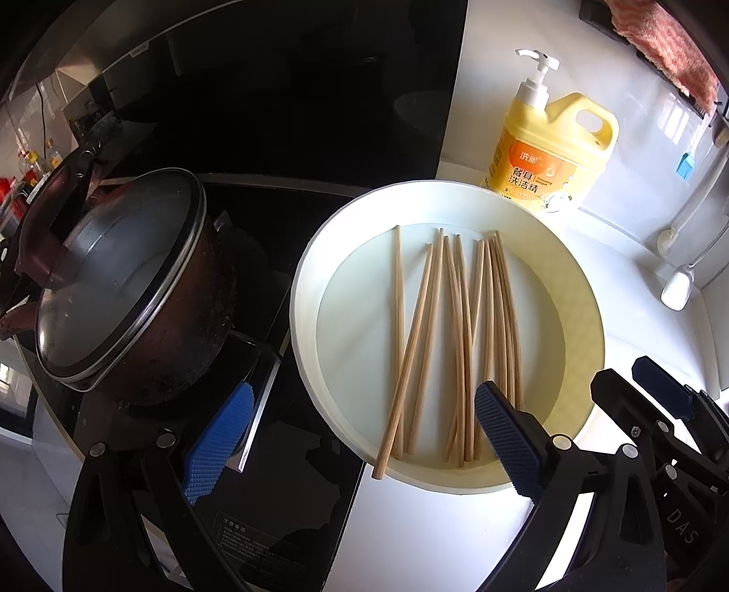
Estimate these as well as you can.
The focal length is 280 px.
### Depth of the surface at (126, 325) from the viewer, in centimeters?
~10.6 centimeters

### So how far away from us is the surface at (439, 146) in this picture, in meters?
~0.279 meters

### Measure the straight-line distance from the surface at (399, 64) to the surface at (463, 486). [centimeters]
~36.4 centimeters

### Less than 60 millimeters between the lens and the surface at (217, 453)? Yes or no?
no

